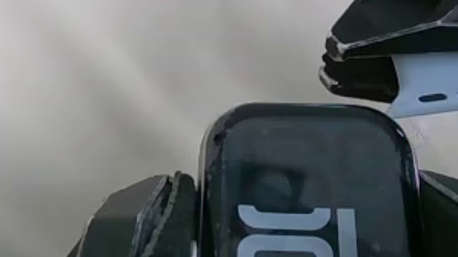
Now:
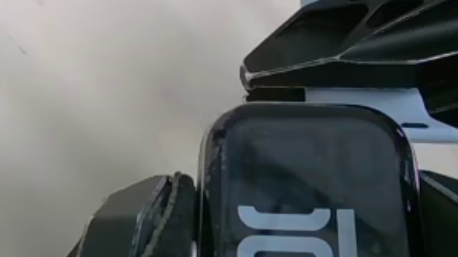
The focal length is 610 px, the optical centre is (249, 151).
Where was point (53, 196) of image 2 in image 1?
[96, 140]
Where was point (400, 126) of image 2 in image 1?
moved
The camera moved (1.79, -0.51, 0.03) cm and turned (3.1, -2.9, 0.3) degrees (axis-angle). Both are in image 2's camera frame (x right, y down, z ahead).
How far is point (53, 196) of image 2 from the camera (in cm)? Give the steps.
Match in image 1: (96, 140)
Lens distortion: small
Without the rotation = (96, 140) rotated by (-3.1, 2.9, -0.3) degrees = (128, 174)
Disparity in x = 128 - 53 = 75 px
Pixels from centre = 128 - 249 = -121 px
Depth = (focal length * move right - pixels from centre * move ahead) / disparity = (610 * 1.79 - (-121) * 0.03) / 75 = (1091.9 - (-3.63)) / 75 = 1095.53 / 75 = 14.6 cm
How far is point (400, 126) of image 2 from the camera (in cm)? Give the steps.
Match in image 1: it moved, so can't triangulate
Depth ≈ 10.2 cm
